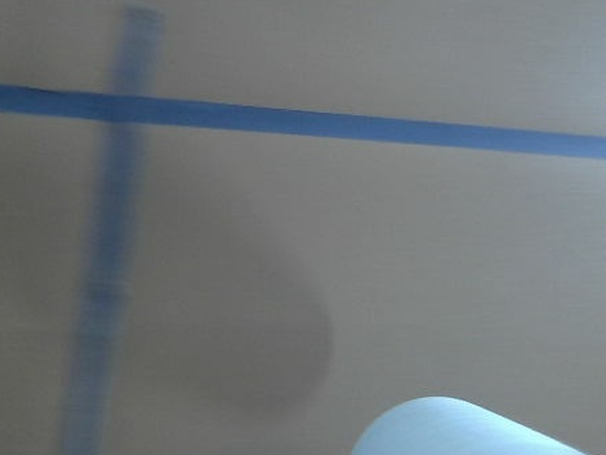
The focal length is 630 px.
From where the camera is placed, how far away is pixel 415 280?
9.96 inches

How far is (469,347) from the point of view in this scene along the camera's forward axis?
259mm

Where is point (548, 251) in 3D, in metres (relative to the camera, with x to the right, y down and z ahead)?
(0.103, 0.010, 0.266)

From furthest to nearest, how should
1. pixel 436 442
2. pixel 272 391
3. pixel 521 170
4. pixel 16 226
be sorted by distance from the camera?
pixel 521 170 > pixel 272 391 > pixel 16 226 > pixel 436 442

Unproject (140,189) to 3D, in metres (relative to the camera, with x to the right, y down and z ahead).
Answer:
(-0.059, -0.014, 0.229)

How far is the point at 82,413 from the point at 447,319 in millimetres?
144

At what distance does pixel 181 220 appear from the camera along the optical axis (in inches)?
9.17

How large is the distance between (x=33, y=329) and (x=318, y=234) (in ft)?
0.35

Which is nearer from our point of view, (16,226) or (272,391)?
(16,226)

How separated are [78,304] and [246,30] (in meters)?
0.12

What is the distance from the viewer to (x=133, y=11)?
22.8cm

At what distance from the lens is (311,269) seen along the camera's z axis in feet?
0.80

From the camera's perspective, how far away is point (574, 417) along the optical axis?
270 mm

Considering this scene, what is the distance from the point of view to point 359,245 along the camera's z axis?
24.8 cm

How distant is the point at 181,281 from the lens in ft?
0.77

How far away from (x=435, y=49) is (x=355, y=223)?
77 mm

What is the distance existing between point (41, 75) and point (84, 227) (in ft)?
0.18

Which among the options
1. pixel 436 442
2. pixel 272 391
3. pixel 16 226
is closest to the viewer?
pixel 436 442

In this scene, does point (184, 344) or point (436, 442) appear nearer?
point (436, 442)

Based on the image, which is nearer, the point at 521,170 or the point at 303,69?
the point at 303,69

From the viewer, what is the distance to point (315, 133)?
0.798 feet

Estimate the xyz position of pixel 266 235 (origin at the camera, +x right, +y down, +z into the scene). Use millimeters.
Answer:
(-14, 3, 240)

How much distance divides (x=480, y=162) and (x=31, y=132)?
0.562ft
